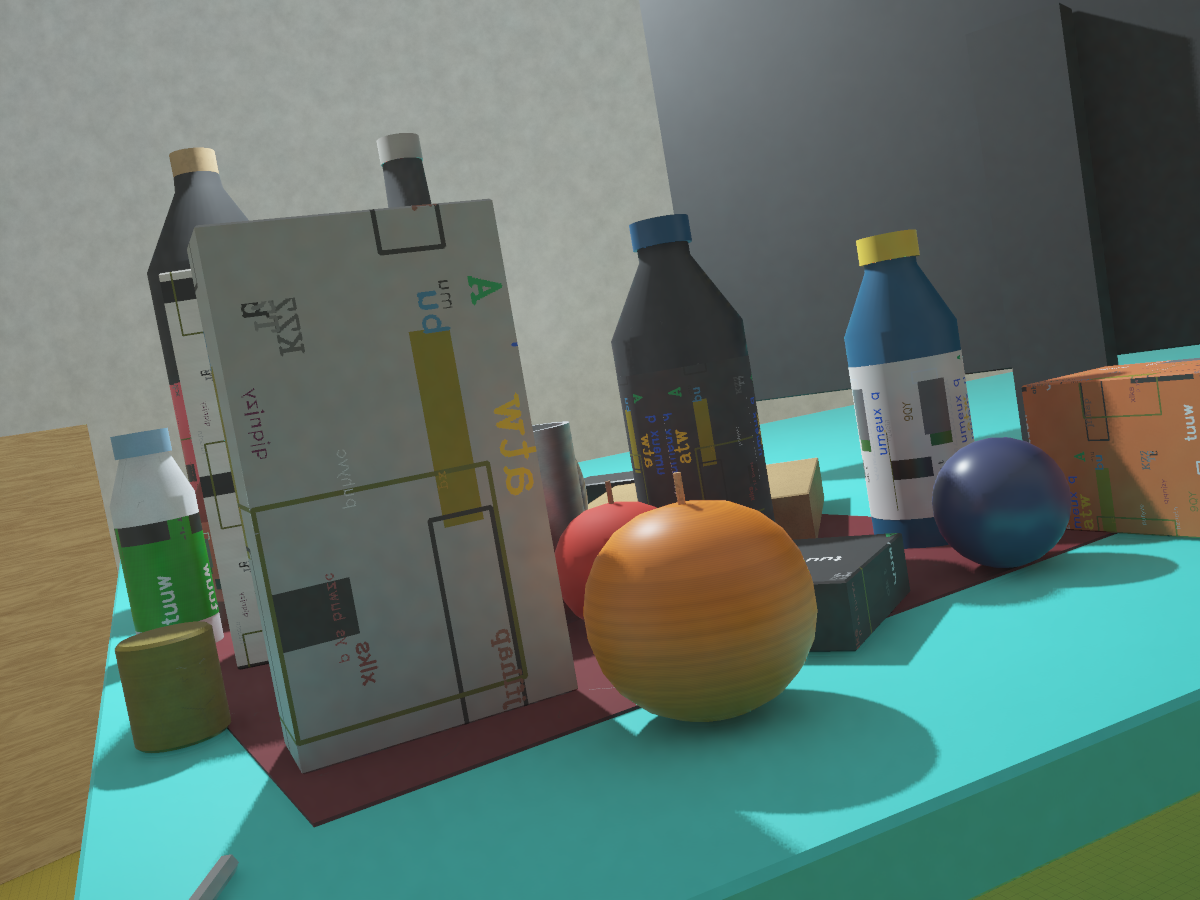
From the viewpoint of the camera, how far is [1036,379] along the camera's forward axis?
64.8 centimetres

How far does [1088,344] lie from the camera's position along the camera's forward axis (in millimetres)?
625

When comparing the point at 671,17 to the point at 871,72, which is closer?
the point at 871,72

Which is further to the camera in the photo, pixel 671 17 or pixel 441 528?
pixel 671 17

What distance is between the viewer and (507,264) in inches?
148.73

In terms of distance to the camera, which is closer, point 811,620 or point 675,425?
point 811,620

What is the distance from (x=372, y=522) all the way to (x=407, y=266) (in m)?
0.088

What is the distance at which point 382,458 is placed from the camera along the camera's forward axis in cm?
35.4

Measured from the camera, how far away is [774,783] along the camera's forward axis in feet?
0.913

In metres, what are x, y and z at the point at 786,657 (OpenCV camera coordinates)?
(0.055, 0.061, 0.309)

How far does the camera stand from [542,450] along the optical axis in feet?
1.594

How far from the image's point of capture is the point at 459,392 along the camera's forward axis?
14.40 inches

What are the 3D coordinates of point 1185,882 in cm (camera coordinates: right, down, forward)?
(70.1, 51.8, 125.3)

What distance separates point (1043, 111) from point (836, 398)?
3.293m

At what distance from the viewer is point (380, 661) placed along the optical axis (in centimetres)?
35.4

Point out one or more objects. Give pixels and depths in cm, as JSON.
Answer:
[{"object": "ball", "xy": [1001, 502], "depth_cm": 42.9}, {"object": "cylinder", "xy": [173, 686], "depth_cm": 39.4}]

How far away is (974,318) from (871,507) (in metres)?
0.216

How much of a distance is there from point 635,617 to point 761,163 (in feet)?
1.792
